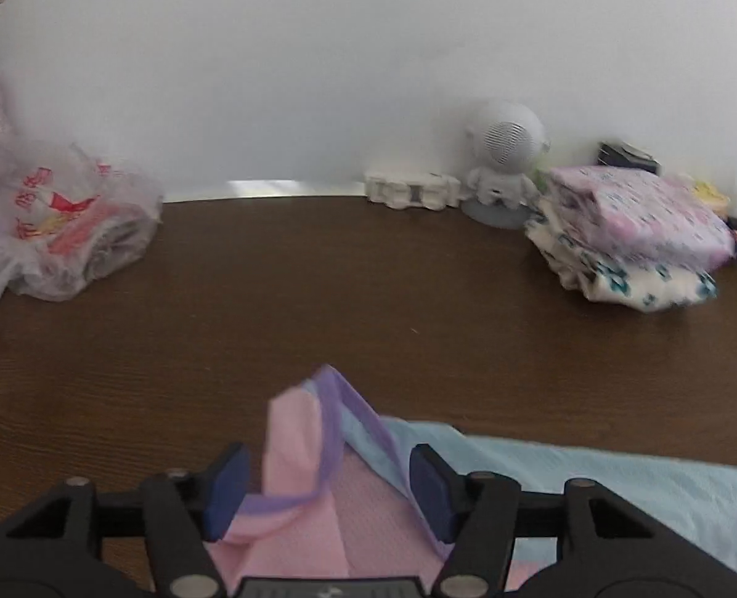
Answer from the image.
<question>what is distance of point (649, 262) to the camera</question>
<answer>Approximately 329 mm.</answer>
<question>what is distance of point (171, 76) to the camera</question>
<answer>Approximately 457 mm.</answer>
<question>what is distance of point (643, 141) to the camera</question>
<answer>Approximately 476 mm.</answer>
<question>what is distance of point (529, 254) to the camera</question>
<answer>Approximately 425 mm.</answer>
